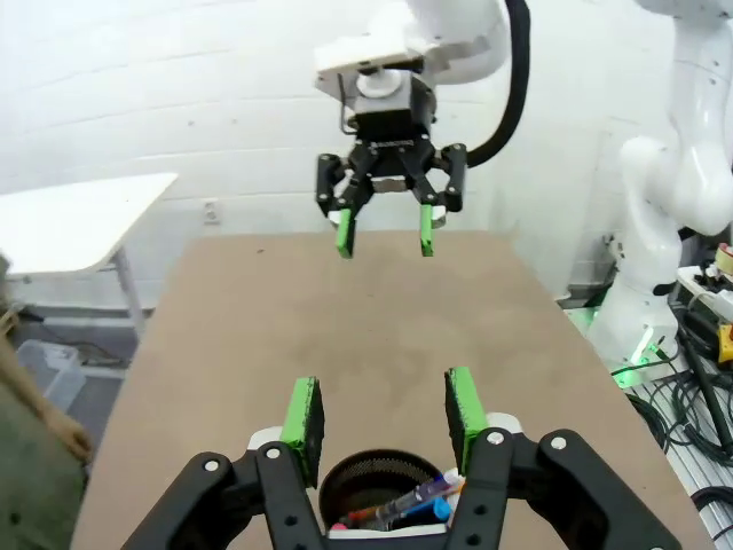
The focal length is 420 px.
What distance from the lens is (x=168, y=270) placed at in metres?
1.74

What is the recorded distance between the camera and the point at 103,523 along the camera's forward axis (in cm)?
26.7

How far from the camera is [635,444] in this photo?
0.36 m

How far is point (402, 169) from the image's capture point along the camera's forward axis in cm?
35.4

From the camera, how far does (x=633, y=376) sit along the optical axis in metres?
0.61

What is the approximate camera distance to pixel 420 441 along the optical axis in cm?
37.7

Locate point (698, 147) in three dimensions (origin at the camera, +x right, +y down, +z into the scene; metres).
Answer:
(0.488, -0.197, 0.447)

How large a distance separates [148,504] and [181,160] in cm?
148.8

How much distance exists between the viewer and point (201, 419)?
382 millimetres

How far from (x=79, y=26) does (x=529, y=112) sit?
1845mm

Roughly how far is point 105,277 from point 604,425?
1.94 meters

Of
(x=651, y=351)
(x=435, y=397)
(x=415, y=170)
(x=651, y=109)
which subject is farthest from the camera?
(x=651, y=109)

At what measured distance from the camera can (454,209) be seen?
339 millimetres

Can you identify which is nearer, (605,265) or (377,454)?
(377,454)

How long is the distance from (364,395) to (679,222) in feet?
1.80

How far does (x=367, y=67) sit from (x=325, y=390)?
12.51 inches

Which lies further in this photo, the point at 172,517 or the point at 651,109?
the point at 651,109

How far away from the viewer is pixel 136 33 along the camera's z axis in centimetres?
120.4

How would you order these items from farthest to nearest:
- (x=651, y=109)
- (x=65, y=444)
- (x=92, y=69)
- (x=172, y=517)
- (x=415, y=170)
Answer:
(x=651, y=109), (x=92, y=69), (x=65, y=444), (x=415, y=170), (x=172, y=517)

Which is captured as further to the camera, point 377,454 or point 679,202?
point 679,202

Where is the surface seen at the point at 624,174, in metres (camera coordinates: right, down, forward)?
(0.436, -0.180, 0.591)

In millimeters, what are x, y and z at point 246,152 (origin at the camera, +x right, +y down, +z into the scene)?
(-466, -500, 1526)

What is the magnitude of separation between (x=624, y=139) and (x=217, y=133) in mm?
1795
